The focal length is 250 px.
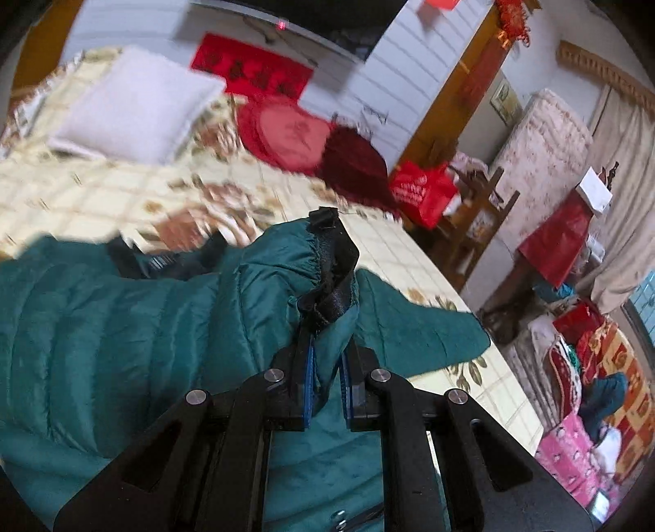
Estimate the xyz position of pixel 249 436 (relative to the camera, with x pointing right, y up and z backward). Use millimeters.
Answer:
(-18, -41, -50)

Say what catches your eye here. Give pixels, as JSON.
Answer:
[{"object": "jacket", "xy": [102, 327]}]

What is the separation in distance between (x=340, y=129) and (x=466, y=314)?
914 mm

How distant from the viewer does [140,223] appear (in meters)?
0.322

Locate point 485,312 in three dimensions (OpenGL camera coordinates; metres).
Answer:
(1.226, -0.338, -1.624)

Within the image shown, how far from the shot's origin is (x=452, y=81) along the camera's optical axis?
97.1 centimetres

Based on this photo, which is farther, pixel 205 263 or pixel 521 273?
pixel 521 273

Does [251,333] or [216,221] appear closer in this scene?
[251,333]

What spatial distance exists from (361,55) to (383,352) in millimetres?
1019

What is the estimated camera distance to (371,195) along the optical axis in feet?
3.518

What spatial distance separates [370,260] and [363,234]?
11.8cm

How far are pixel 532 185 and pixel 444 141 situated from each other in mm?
680

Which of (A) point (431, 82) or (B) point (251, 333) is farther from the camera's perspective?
(A) point (431, 82)

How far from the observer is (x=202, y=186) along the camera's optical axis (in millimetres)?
484

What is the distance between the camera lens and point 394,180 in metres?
1.328

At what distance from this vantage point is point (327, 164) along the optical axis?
97.1 cm

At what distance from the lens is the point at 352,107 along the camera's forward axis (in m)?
0.990

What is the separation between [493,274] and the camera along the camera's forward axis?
4.835 ft
